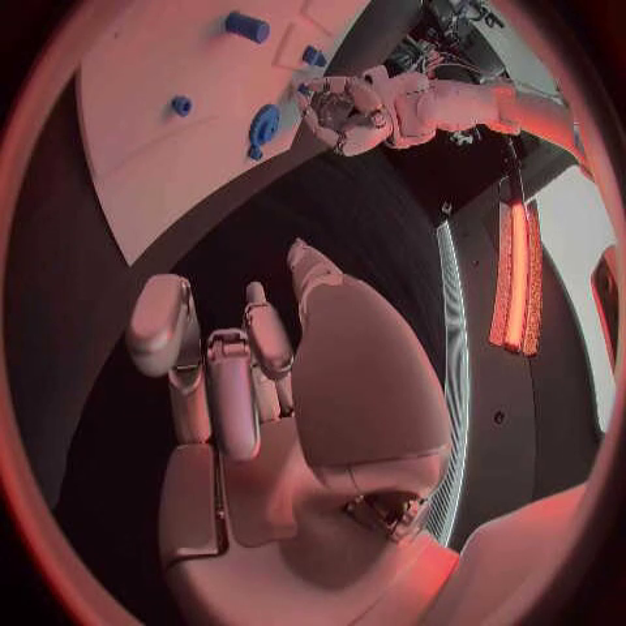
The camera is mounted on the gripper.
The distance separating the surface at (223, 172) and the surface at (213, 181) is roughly 22 mm.
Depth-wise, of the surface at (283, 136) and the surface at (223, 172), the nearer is the surface at (223, 172).
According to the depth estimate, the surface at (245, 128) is 190 mm from the camera.
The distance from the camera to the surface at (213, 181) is 213 mm.
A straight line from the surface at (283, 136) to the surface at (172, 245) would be 279 mm long.
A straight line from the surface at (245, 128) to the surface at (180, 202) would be 126 mm long.
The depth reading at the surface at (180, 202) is 177 mm.
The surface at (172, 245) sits 222 mm from the camera.
